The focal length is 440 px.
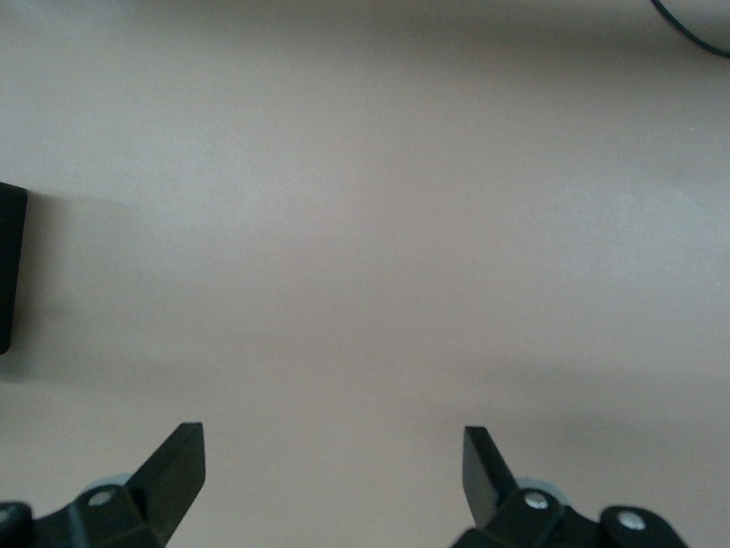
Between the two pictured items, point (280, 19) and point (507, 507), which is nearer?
point (507, 507)

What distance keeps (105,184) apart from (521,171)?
0.527 m

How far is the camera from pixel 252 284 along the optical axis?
560 millimetres

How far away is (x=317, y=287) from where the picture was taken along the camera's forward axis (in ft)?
1.825

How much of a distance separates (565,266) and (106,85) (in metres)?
0.622

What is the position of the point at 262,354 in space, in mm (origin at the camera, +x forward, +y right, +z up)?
(563, -134, -100)

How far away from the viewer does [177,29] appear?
0.552m

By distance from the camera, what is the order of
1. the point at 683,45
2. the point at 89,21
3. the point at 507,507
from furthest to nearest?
the point at 89,21 > the point at 683,45 > the point at 507,507

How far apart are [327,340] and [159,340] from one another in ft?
0.724

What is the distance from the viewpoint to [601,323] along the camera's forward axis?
54.1 centimetres

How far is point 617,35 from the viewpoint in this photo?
1.728 feet

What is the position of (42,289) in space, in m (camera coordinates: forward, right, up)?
(0.574, -0.427, -0.018)

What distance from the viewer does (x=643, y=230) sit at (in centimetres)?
53.4

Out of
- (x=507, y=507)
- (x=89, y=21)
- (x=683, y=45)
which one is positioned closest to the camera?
(x=507, y=507)

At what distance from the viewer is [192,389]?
57.0cm

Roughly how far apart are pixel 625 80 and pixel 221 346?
1.960ft

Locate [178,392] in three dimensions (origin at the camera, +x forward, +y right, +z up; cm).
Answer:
(57.1, -24.6, -15.1)

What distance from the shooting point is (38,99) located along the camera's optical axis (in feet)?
1.850

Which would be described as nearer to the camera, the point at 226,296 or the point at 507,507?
the point at 507,507

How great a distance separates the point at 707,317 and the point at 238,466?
617mm

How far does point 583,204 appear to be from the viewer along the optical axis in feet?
1.760

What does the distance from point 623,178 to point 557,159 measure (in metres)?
0.083
